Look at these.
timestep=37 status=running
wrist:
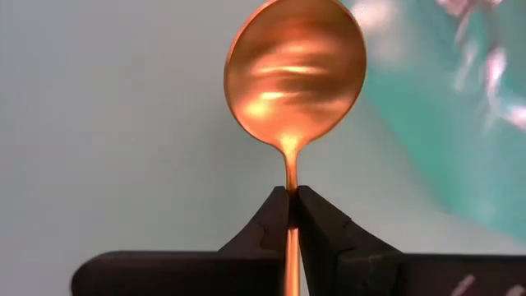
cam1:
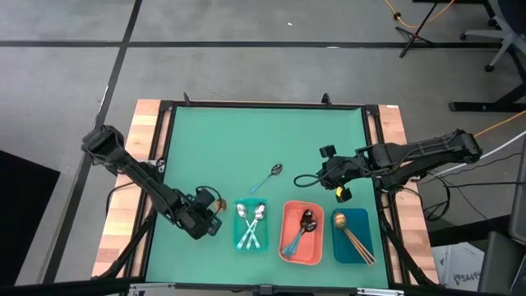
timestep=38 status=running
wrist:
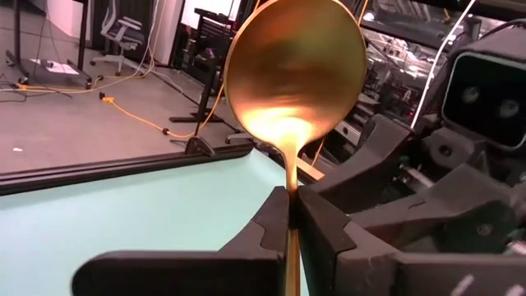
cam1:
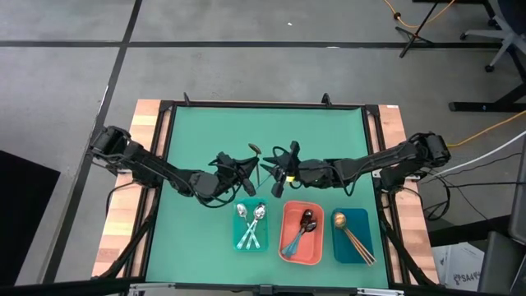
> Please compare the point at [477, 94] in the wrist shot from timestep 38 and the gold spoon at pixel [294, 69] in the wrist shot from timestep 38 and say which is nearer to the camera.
the gold spoon at pixel [294, 69] in the wrist shot from timestep 38
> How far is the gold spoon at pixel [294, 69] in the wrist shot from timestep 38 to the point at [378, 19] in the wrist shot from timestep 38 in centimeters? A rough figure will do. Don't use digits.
four hundred thirteen centimetres
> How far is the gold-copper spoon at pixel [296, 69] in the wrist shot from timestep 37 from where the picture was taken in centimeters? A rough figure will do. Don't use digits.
ten centimetres
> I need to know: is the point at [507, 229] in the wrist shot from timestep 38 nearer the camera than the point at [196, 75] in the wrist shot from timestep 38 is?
yes
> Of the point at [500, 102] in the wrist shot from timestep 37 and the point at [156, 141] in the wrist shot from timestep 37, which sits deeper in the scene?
the point at [500, 102] in the wrist shot from timestep 37
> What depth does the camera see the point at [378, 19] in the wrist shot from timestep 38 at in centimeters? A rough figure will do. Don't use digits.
three hundred fifty-four centimetres
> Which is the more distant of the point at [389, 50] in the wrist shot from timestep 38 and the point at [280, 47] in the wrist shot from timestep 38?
the point at [389, 50] in the wrist shot from timestep 38
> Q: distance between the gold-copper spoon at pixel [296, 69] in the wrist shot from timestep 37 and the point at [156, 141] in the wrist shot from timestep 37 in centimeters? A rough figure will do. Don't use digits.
eight centimetres
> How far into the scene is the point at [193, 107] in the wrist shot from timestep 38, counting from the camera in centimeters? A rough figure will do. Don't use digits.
three hundred forty-nine centimetres
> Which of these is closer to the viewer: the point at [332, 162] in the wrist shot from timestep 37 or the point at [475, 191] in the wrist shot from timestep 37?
the point at [332, 162] in the wrist shot from timestep 37
